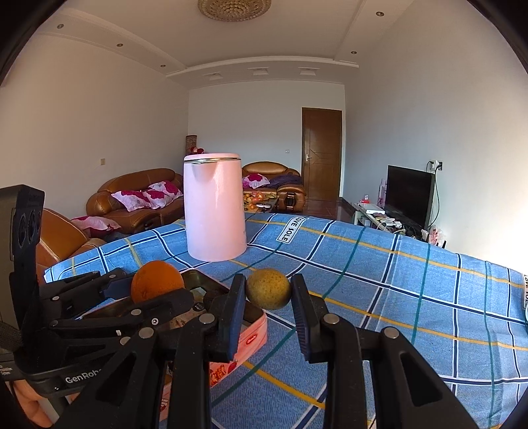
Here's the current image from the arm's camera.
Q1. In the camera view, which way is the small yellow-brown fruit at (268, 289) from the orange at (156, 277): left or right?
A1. right

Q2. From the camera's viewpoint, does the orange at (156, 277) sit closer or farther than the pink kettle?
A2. closer

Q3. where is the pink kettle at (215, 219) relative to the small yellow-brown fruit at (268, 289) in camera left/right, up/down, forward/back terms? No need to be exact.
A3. left by 100 millimeters, then up by 48 millimeters, then forward by 277 millimeters

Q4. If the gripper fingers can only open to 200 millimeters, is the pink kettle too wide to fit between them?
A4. nope

